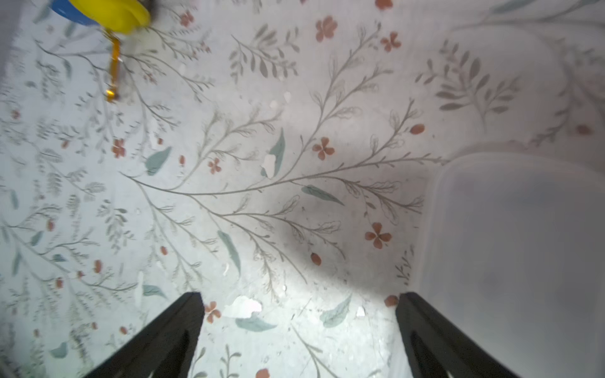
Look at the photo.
The distance between the lens and point (408, 35) is five inches.
The distance between the lens and point (333, 14) is six inches.
The distance between the lens and point (499, 170) is five inches.
The distance between the lens and point (376, 28) is six inches.
